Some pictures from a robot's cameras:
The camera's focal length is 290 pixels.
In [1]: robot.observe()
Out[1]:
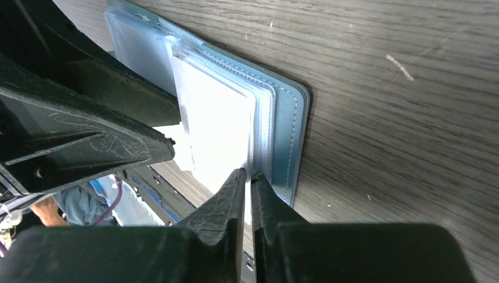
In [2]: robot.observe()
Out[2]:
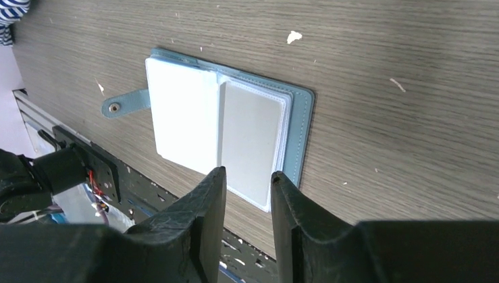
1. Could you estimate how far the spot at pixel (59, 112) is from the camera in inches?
19 inches
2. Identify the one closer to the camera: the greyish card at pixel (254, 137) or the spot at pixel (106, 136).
the greyish card at pixel (254, 137)
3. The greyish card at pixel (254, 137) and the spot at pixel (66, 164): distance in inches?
14 inches
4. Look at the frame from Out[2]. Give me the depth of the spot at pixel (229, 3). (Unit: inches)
8 inches
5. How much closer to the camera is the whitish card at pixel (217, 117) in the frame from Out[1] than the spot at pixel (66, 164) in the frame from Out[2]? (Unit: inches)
11 inches
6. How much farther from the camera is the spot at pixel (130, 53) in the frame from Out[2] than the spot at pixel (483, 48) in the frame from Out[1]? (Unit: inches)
9 inches
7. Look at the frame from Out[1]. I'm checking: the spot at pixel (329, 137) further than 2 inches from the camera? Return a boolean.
true
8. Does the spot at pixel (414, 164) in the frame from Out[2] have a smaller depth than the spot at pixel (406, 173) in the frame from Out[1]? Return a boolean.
false
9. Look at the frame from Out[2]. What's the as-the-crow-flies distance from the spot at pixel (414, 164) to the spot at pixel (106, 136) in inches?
15 inches
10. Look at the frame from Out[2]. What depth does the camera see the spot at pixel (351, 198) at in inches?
7 inches
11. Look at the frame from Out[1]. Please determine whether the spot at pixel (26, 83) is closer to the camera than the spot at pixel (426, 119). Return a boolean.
false
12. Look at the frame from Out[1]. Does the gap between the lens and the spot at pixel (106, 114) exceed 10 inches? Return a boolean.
false
